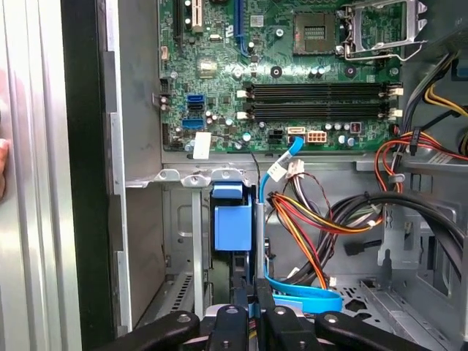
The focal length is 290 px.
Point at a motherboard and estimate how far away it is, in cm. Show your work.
Position in the image: (256, 73)
Edges: (159, 76), (398, 76)
Span in the image = 398 - 159 = 239 px
Physical span ≈ 24.3 cm
Distance = focal length × physical span / span in the image = 290 × 24.3 / 239 = 29.5 cm
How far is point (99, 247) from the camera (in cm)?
15.5
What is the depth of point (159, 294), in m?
0.281
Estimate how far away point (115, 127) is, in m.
0.155
